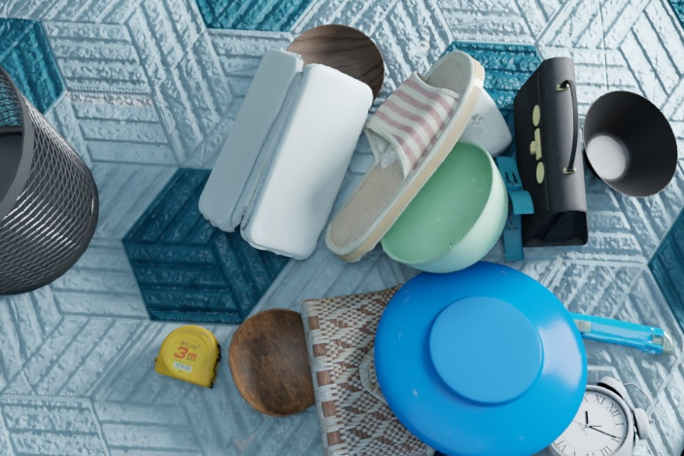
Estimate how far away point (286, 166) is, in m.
0.93
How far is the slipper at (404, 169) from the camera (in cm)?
96.5
